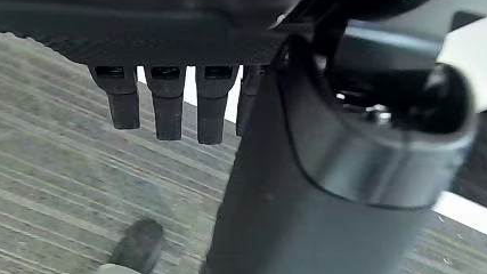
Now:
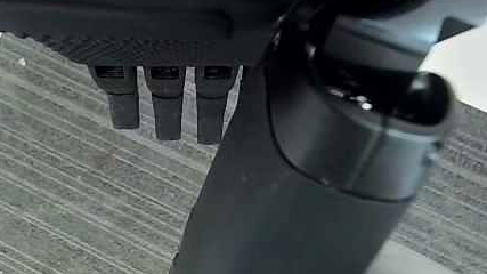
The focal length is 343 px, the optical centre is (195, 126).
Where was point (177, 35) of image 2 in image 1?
on the gripper
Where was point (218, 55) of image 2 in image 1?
on the gripper
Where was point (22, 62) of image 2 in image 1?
out of view
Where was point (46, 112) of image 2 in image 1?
out of view
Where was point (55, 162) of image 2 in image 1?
out of view
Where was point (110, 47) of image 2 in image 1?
on the gripper
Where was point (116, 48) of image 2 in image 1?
on the gripper
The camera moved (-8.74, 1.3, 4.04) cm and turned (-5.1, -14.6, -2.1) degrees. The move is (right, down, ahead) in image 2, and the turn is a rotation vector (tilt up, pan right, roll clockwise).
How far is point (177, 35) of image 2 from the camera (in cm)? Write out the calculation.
In image 1: it moves with the camera, so can't triangulate
Depth by eye ≈ 6.8 cm
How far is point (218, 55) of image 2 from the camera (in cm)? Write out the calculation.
In image 1: it moves with the camera, so can't triangulate
Depth by eye ≈ 8.0 cm
